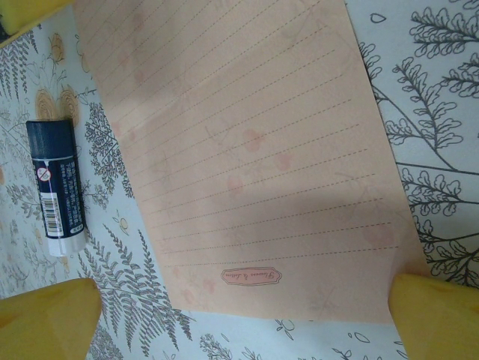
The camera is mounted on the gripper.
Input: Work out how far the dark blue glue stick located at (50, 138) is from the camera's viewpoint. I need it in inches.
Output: 7.5
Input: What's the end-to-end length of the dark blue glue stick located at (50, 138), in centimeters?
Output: 9.5
